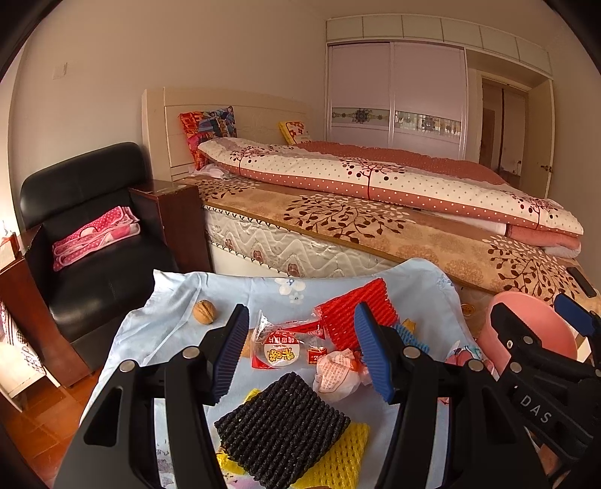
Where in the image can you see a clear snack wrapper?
[280, 348]

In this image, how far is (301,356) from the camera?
0.23 meters

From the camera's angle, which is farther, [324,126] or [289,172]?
[324,126]

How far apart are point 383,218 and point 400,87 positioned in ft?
8.01

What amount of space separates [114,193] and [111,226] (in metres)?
0.23

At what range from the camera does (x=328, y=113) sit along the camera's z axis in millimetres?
2636

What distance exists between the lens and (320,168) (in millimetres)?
830

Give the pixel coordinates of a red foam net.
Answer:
(342, 315)

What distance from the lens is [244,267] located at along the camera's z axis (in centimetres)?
87.1

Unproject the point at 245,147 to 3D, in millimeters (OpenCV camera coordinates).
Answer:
(-299, -540, 1136)

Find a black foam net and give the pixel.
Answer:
(282, 425)

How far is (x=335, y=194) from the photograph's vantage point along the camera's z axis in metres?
0.82

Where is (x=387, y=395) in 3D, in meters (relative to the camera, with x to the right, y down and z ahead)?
(0.030, 0.052, 0.066)

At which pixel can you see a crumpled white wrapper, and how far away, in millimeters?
[334, 376], 193 millimeters

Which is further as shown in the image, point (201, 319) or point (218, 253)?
point (218, 253)

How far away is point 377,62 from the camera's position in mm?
2033

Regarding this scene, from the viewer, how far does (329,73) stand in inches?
94.58

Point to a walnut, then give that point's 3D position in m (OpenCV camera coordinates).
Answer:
(205,311), at (-0.131, 0.086, 0.288)

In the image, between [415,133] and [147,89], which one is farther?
[415,133]

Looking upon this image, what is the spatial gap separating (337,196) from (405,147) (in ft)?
6.82

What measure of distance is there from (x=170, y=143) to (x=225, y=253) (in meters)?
0.83

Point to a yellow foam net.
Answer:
(338, 459)

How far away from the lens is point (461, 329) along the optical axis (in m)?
0.27
